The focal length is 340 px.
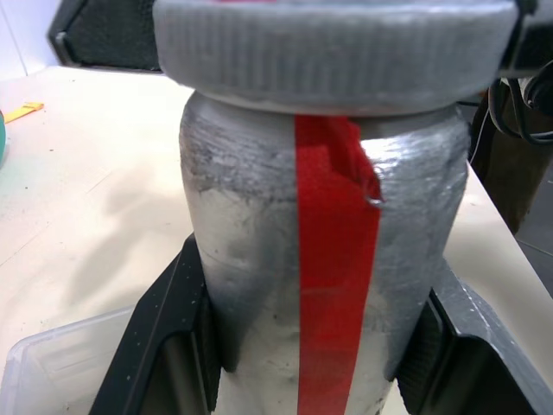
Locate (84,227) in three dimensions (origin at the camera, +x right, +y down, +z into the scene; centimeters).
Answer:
(-16.7, 1.6, 29.3)

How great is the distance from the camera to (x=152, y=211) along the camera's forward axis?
1.028 feet

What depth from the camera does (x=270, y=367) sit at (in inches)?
2.48

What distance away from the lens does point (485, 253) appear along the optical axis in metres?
0.276

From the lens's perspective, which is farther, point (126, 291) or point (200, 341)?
point (126, 291)

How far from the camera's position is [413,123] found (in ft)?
0.177

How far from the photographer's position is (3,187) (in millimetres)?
341

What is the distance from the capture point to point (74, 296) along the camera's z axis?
23.1 cm

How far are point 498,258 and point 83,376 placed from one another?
0.303 m

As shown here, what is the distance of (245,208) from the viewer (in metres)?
0.053

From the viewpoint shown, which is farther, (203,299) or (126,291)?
(126,291)

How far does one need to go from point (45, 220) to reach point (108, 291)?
0.392ft

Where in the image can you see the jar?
(320, 259)

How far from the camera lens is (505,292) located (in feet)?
0.798

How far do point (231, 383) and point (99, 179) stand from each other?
342 mm

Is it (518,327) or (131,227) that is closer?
(518,327)

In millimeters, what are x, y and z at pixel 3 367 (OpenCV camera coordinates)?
(-150, 87, 185)

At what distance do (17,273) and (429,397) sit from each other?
0.287 metres
